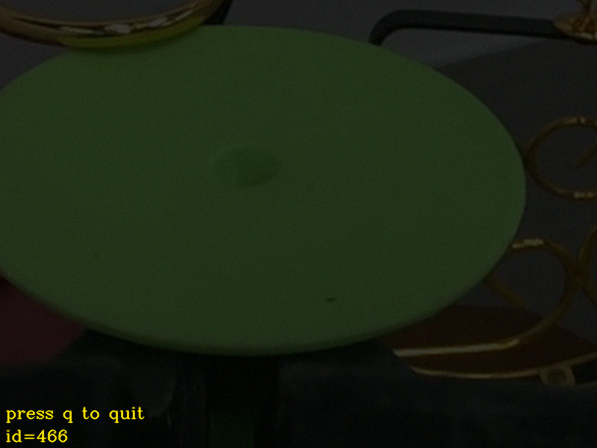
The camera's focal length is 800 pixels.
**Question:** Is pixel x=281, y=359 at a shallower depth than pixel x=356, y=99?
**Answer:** yes

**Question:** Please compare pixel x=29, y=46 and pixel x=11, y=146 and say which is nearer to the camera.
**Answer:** pixel x=11, y=146

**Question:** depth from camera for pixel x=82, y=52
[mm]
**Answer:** 125 mm

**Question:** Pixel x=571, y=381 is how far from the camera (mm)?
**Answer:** 351 mm

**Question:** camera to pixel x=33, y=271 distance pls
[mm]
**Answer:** 89 mm

